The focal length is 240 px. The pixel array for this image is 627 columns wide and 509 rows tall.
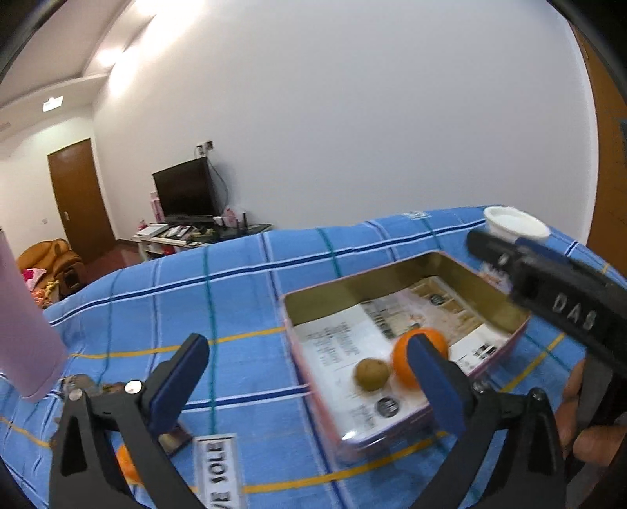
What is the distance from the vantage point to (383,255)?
0.29 m

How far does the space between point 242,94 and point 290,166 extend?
59.8cm

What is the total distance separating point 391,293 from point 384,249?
5.8 centimetres

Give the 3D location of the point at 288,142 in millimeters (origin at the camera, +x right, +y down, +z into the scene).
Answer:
(-107, -717, 1232)

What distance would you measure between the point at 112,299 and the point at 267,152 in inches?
51.18

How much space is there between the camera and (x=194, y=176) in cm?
150.5

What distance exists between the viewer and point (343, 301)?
9.78 inches

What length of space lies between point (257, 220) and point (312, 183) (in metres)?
0.50

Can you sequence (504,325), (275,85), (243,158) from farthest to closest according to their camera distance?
(243,158) → (275,85) → (504,325)

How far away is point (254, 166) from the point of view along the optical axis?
140.6 cm

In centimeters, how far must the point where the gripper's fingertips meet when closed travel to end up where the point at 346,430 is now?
8.9

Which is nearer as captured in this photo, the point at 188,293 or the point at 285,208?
the point at 188,293

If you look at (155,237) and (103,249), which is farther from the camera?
(103,249)

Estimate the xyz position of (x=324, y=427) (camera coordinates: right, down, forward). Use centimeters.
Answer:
(1.2, 11.0, 14.0)

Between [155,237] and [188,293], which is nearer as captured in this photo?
[188,293]

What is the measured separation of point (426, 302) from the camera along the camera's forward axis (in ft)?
0.82

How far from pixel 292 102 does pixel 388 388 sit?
4.522ft

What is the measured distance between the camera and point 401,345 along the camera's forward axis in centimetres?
16.6

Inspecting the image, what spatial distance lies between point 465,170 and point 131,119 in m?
3.07

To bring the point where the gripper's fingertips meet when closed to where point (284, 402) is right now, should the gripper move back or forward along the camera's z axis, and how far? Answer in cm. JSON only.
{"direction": "forward", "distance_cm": 4.1}

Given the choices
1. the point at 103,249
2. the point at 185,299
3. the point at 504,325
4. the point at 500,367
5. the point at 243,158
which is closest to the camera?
the point at 500,367

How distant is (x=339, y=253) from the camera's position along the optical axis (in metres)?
0.29

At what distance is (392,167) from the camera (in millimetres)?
1055

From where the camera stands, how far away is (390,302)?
25.9 centimetres

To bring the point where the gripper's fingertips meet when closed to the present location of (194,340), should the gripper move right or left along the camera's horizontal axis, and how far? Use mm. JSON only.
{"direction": "left", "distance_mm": 50}

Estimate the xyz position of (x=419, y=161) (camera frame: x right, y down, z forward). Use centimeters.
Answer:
(53.5, -51.0, 97.2)

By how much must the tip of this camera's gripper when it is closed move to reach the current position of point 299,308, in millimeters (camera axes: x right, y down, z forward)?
(-7, 4, 101)
